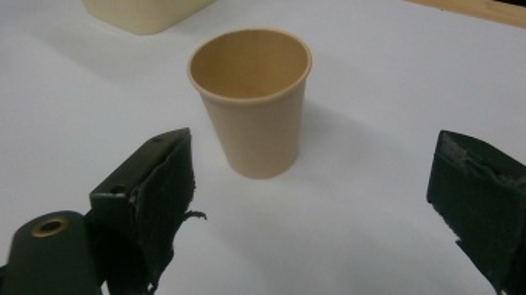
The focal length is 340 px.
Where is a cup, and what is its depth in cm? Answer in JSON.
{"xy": [249, 65], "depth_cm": 23.6}
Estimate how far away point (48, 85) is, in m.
0.331
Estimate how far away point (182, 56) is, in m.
0.352
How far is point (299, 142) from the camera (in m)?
0.245
